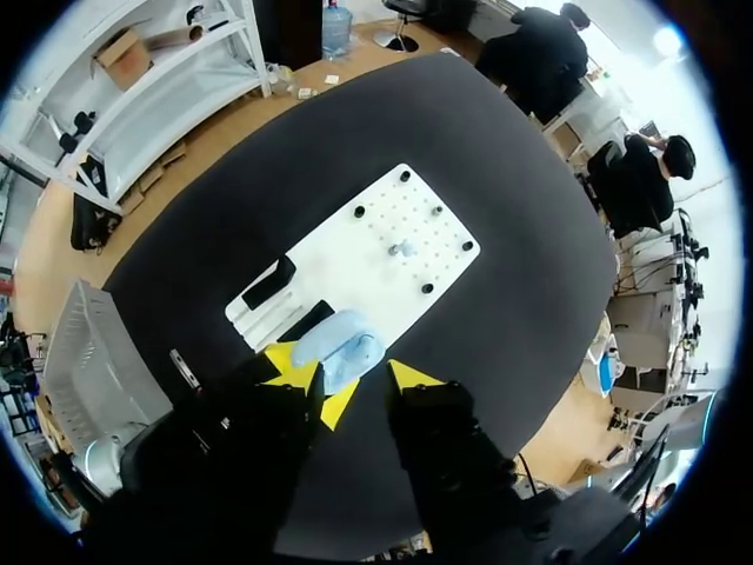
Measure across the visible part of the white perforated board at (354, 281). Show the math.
Actual size ≈ 15.9 cm
Opposite edges: (313, 232), (400, 337)
Size in pixels = √((400 - 313)² + (337 - 232)²) = 136 px
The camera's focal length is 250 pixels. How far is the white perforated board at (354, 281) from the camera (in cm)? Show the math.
Depth = focal length · actual size / size in pixels = 250 · 15.9 / 136 = 29.2 cm
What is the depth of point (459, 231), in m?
0.31
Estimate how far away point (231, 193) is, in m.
0.28
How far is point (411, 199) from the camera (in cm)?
30.6
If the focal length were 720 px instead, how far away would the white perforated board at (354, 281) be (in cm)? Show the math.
Depth = focal length · actual size / size in pixels = 720 · 15.9 / 136 = 84.2 cm
